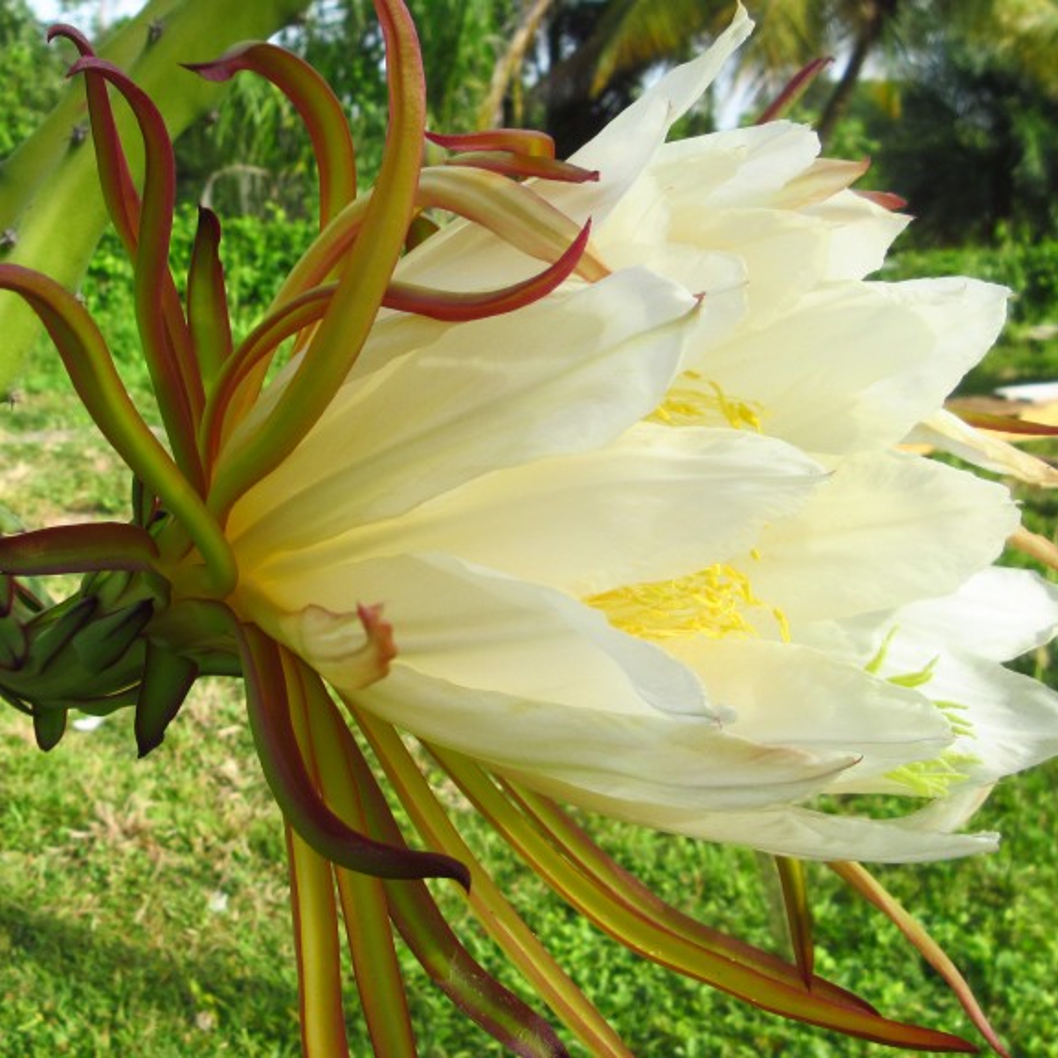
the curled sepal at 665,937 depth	409 mm
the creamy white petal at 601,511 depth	375 mm
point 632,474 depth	376 mm
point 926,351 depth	401 mm
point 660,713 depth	356 mm
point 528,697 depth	377 mm
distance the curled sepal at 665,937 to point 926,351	143 mm
